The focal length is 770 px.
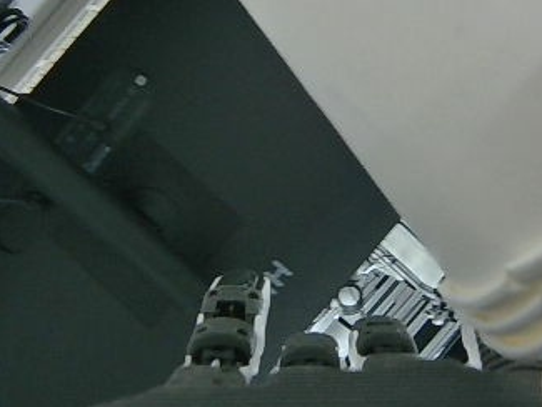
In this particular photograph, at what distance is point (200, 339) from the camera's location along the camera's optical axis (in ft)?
0.53

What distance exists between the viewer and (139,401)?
0.10 meters

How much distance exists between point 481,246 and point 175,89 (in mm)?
560

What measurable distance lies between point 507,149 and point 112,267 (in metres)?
0.57

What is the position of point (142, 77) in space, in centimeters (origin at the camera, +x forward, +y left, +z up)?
(66.3, 10.9, 10.8)

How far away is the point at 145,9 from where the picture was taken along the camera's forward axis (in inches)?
26.27

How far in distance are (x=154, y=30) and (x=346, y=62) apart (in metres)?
0.56

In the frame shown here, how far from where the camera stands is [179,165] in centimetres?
65.4

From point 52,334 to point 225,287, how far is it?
1.783ft

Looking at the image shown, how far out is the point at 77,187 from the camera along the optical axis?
577 mm

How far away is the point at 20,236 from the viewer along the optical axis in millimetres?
676

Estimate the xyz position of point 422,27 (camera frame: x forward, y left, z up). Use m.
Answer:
(0.122, -0.024, 0.028)

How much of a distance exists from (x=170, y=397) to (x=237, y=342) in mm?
54

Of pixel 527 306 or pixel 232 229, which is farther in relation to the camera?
pixel 232 229

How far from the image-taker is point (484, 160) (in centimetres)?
11.6

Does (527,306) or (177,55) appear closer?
(527,306)

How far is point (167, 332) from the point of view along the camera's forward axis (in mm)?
649

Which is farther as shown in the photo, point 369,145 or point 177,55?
point 177,55

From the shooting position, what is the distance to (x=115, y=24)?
670 mm

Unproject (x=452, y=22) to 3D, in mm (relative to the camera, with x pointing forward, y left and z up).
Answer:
(119, -29, 28)
